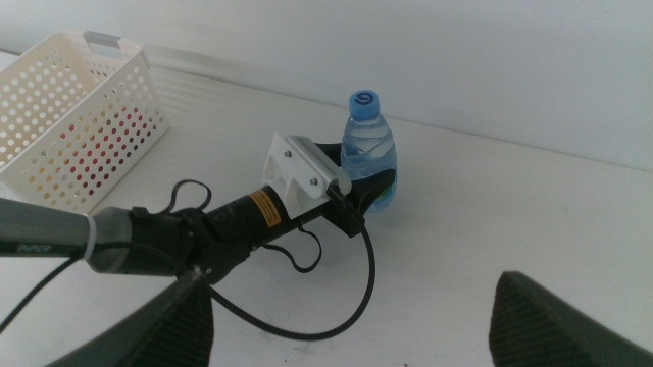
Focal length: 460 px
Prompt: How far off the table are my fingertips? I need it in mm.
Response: 374

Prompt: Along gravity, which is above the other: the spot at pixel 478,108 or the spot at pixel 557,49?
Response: spot at pixel 557,49

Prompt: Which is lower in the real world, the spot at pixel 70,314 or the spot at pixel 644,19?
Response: spot at pixel 70,314

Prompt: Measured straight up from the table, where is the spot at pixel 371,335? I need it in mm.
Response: 0

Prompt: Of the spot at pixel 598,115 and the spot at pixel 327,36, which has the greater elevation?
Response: spot at pixel 327,36

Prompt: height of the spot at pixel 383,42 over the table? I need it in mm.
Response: 129

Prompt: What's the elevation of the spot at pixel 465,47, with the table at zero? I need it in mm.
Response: 142

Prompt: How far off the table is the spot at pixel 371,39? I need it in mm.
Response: 130

